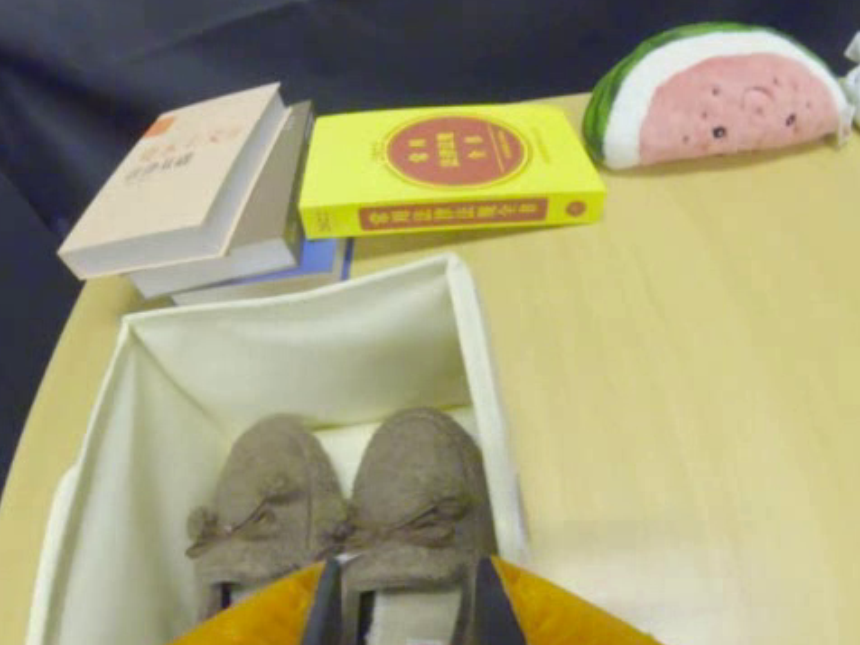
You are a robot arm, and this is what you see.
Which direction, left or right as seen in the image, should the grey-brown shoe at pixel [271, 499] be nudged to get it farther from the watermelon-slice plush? left
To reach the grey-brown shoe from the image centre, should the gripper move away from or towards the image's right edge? away from
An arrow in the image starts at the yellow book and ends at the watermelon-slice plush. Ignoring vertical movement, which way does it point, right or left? right
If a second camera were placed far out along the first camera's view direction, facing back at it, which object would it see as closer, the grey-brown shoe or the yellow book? the yellow book
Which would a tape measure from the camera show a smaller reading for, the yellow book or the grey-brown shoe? the grey-brown shoe
